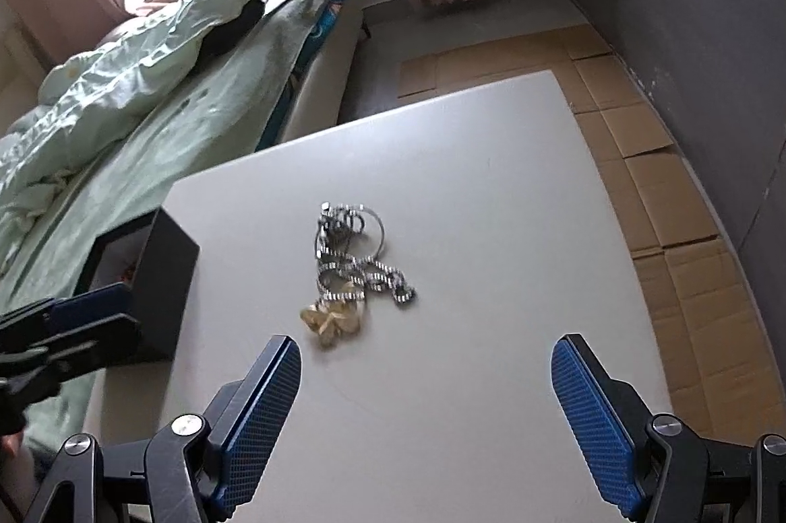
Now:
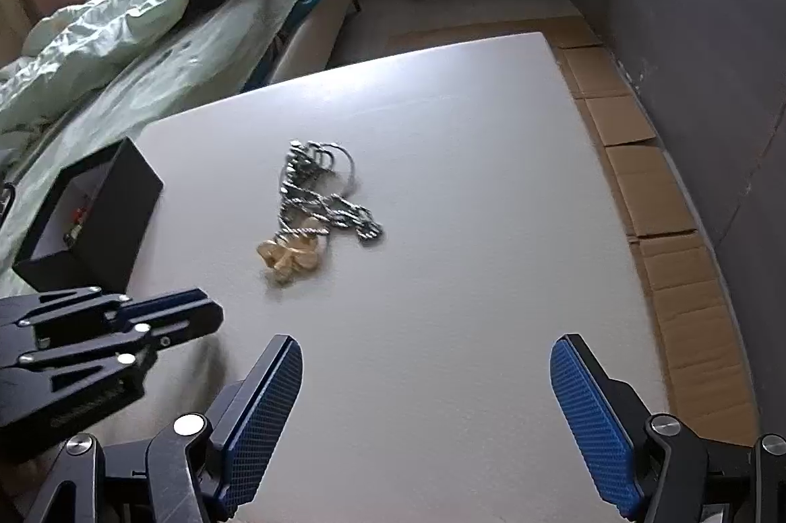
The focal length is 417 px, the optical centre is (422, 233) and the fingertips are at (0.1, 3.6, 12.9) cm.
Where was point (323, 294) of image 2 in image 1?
[364, 355]
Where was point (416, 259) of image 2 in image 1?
[448, 314]
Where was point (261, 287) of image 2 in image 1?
[308, 351]
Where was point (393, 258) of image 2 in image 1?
[427, 316]
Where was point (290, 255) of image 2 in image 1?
[332, 320]
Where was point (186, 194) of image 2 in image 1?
[223, 257]
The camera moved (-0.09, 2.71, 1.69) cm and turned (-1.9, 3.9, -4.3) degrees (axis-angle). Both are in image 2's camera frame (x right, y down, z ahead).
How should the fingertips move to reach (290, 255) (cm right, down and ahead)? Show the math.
In image 1: (332, 320)
Lens distortion: small
Without the rotation = (332, 320) rotated by (1.9, -3.9, 4.3) degrees = (297, 299)
Parallax in y = 299 − 255 = 44 px
Pixels from centre = 299 − 233 = 66 px
Depth = (focal length × move down − pixels from centre × move ahead) / parallax = (417 × 2.71 − 66 × 1.69) / 44 = (1130.07 − 111.54) / 44 = 1018.53 / 44 = 23.1 cm
Right of the camera ≈ -7.6 cm
Down from the camera ≈ 1.3 cm
From the fingertips = (right, down, depth) − fingertips = (-7.6, 1.3, 23.1) − (0.1, 3.6, 12.9) = (-7.7, -2.3, 10.2) cm
Would the fingertips close on that exact spot? no
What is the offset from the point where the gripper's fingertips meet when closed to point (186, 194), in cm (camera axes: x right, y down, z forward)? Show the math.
In image 1: (223, 257)
Lens distortion: too large to triangulate
Estimated depth ≈ 29.2 cm
Right of the camera ≈ -18.8 cm
Down from the camera ≈ -3.1 cm
From the fingertips = (right, down, depth) − fingertips = (-18.8, -3.1, 29.2) − (0.1, 3.6, 12.9) = (-18.9, -6.7, 16.3) cm
Would the fingertips close on that exact spot? no
